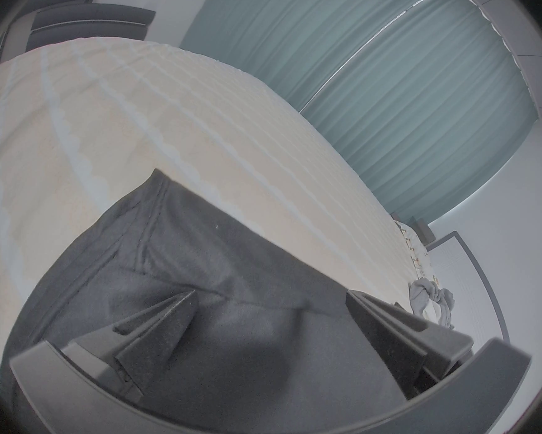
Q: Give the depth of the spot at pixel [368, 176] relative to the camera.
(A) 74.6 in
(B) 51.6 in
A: B
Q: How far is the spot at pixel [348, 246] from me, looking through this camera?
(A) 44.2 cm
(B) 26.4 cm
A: B
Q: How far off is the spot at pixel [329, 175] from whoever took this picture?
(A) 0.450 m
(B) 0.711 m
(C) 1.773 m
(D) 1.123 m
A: A
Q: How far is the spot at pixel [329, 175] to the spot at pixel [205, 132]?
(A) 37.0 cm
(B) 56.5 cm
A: A
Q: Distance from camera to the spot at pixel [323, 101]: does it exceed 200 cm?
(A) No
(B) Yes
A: A
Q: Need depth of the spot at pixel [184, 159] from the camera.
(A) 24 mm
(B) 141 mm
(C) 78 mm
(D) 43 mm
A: B
